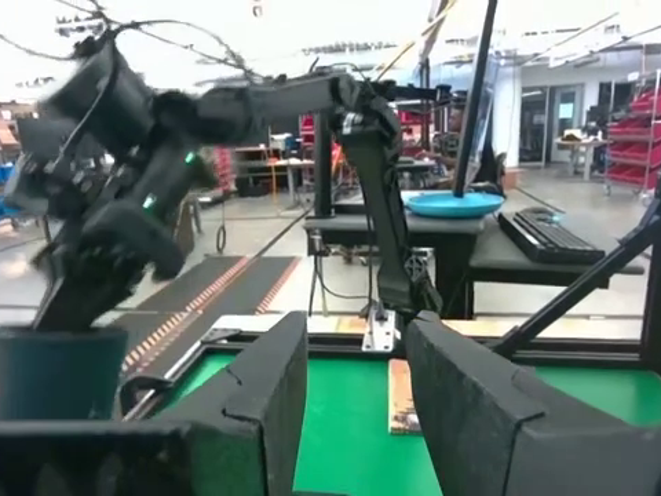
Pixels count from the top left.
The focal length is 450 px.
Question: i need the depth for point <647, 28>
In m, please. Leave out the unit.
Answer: 4.95

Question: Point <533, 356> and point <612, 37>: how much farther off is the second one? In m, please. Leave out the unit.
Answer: 4.37

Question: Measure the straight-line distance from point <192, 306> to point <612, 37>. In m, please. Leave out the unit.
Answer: 5.34

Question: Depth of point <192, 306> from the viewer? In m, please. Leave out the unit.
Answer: 3.25

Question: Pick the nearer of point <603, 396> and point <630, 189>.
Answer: point <603, 396>

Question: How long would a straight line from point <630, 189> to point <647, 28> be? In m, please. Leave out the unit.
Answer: 1.75

